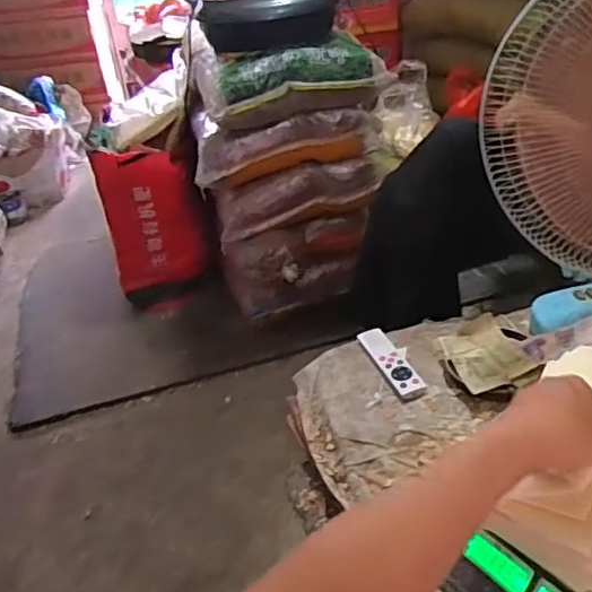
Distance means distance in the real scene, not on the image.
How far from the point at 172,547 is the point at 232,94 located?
0.949m

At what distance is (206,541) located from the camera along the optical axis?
50.75 inches

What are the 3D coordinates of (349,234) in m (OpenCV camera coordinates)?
(0.145, -0.167, 1.714)

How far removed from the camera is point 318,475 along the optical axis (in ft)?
2.748

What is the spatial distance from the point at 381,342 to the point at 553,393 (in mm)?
511

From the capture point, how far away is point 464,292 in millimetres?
1977

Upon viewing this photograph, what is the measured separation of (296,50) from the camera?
56.51 inches

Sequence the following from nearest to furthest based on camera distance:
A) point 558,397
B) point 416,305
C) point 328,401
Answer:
point 558,397 < point 328,401 < point 416,305

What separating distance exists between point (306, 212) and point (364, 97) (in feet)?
1.046

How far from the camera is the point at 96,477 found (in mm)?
1462

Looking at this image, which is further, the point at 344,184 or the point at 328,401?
the point at 344,184

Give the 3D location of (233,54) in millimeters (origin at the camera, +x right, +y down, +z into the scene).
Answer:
(-148, -570, 1487)

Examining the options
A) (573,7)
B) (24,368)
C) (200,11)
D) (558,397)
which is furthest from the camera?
(24,368)

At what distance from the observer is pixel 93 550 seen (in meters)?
1.276

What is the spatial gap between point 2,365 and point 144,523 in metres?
0.743

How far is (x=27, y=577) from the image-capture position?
123.8 cm

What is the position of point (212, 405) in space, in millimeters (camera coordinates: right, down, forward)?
(-199, 262, 1569)

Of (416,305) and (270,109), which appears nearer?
(416,305)

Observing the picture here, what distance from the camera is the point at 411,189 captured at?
4.019ft

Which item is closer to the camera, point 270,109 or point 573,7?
point 573,7

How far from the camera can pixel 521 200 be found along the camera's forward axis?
2.740ft

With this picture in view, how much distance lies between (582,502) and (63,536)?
3.668 feet

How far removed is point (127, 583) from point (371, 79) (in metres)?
1.187
